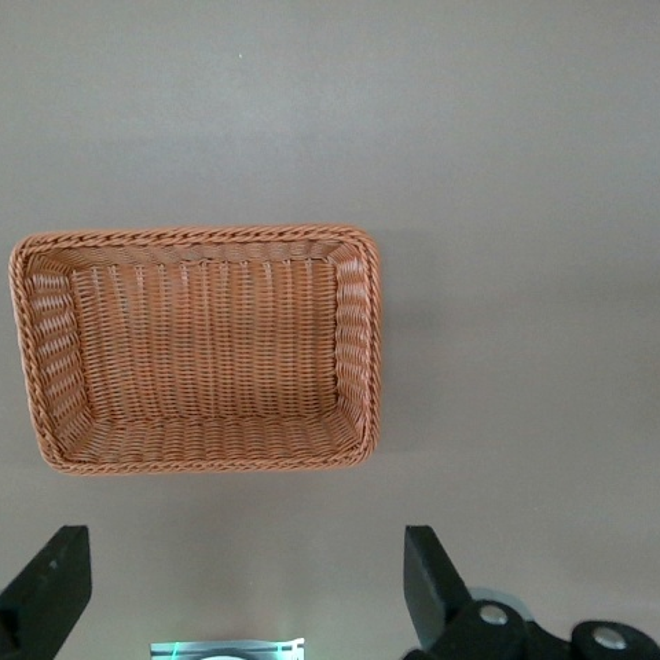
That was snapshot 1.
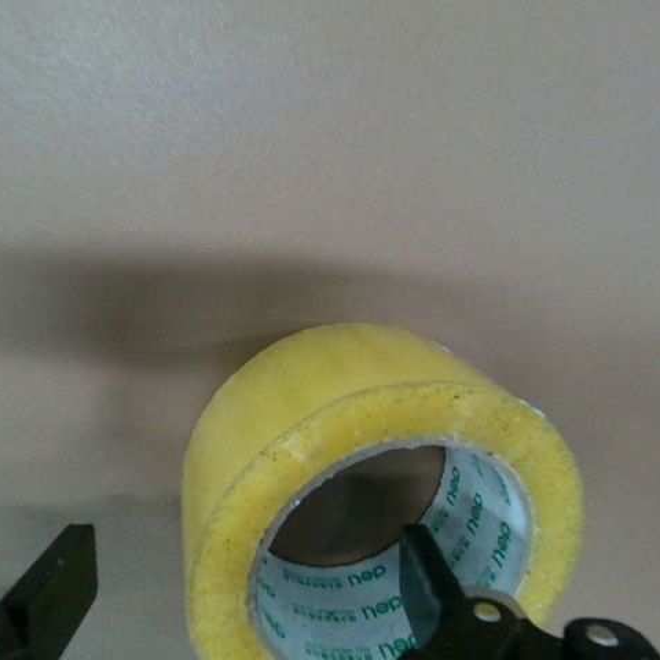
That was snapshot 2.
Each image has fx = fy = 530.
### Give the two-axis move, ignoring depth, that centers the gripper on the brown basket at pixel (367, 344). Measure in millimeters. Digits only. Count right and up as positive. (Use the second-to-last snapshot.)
[+91, +24]

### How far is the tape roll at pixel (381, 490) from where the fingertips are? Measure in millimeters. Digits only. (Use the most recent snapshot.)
47

